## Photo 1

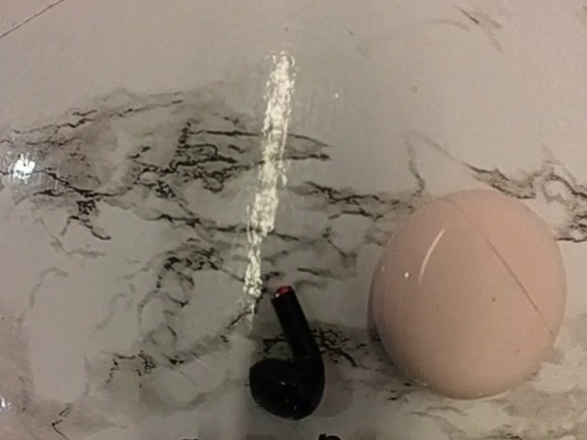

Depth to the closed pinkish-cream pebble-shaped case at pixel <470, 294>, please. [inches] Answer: 3.4 inches
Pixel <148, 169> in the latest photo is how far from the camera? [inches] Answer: 4.2 inches
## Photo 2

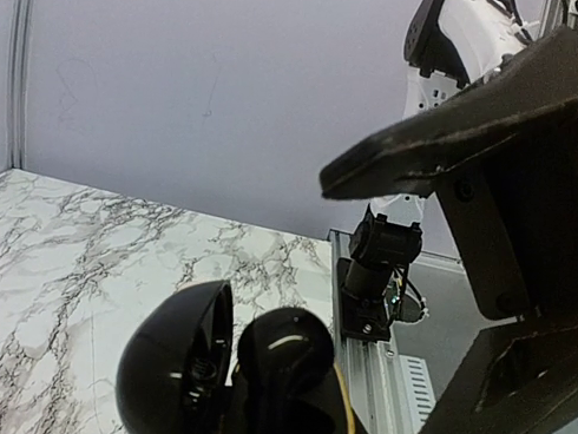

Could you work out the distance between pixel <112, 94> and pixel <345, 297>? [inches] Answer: 22.8 inches
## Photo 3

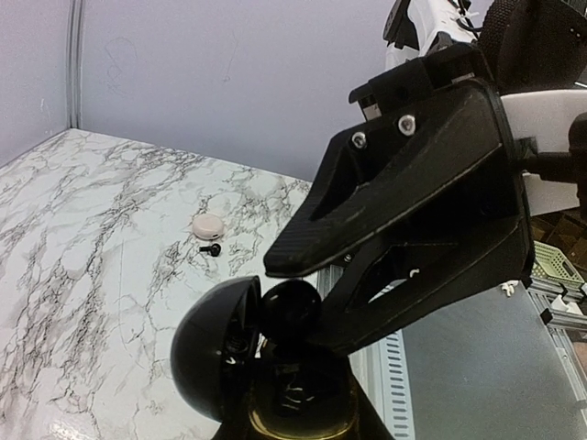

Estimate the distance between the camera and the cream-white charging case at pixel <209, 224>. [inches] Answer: 18.3 inches
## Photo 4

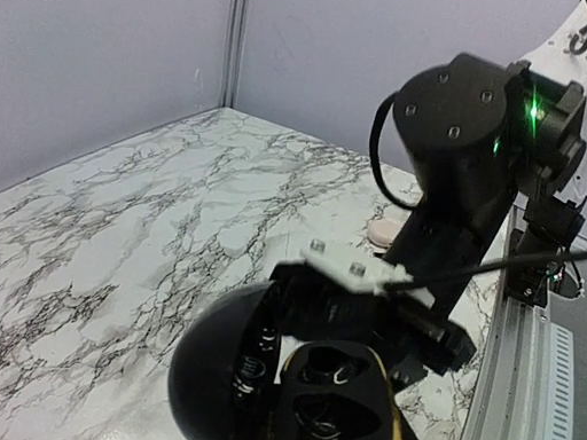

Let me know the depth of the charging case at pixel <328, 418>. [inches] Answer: 2.8 inches
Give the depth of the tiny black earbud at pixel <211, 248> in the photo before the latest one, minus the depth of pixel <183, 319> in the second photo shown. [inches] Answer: 14.3 inches
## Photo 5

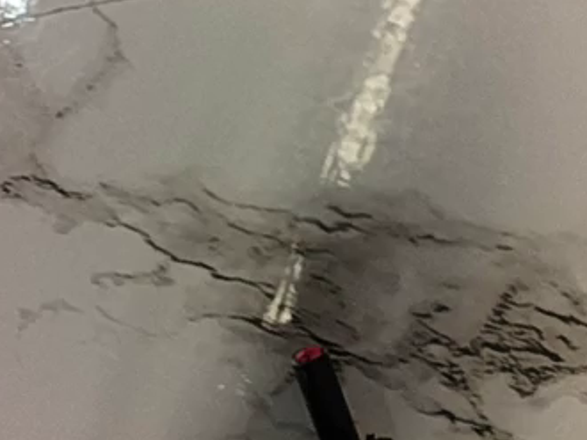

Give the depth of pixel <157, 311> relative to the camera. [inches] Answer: 4.4 inches
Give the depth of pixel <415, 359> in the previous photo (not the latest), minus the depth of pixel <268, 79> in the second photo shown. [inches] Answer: -18.7 inches
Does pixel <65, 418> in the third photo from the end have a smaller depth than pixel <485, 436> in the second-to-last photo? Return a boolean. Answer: true
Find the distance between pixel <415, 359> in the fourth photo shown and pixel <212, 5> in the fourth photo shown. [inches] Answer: 33.6 inches
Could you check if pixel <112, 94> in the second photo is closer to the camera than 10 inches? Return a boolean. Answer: false
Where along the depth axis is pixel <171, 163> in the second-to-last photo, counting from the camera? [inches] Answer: 25.6 inches
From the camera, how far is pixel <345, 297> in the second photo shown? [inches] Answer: 22.2 inches
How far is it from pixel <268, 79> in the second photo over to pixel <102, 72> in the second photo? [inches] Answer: 13.2 inches
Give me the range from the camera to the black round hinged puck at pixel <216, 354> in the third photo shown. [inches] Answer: 2.7 inches
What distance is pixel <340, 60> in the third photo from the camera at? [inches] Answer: 23.1 inches
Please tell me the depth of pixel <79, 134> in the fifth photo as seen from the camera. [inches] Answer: 4.4 inches
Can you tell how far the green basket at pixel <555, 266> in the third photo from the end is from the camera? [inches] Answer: 34.6 inches
